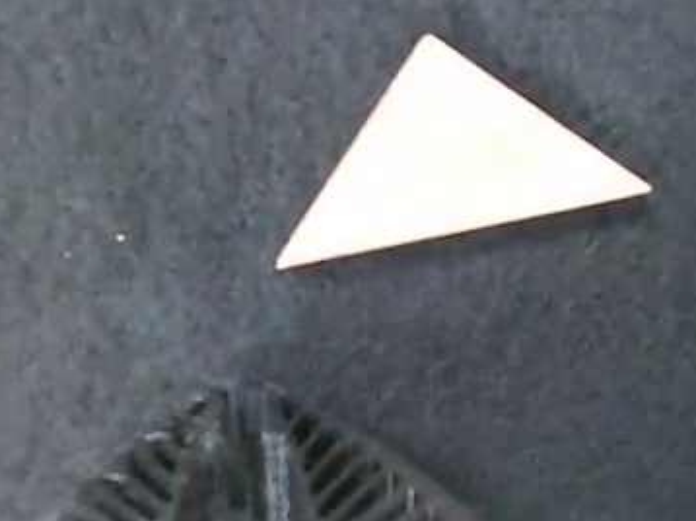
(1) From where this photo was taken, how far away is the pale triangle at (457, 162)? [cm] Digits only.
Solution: 11.6
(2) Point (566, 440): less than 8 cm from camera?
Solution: No.
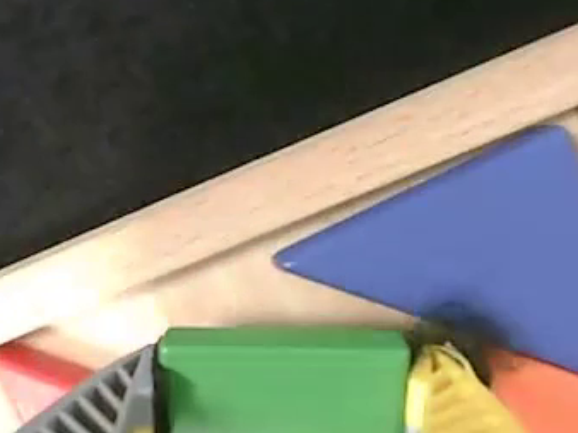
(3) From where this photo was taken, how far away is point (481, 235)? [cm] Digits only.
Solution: 12.1
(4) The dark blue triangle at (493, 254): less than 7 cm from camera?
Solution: No.
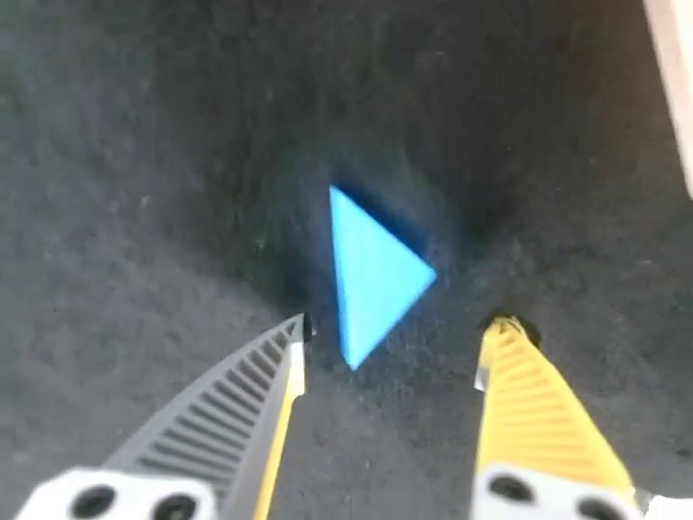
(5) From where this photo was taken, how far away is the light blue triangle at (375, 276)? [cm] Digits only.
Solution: 12.5
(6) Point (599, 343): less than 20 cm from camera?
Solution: Yes.
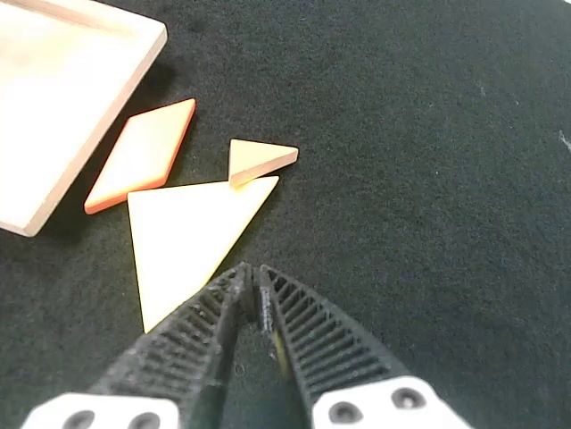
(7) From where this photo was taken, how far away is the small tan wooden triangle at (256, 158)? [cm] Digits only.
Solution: 19.4
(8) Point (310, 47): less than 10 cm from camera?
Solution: No.
